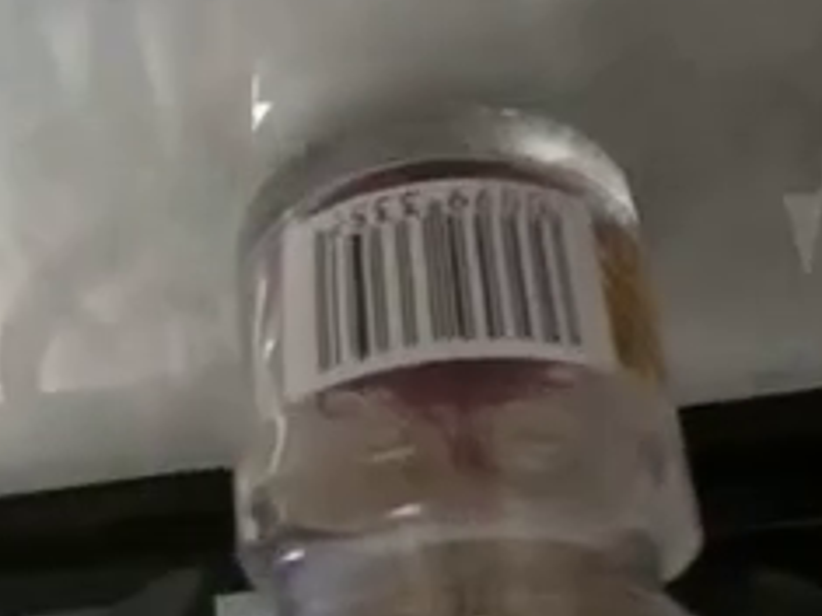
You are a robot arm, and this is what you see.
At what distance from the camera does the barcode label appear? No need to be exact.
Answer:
9 cm
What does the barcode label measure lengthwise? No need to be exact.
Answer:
3 cm
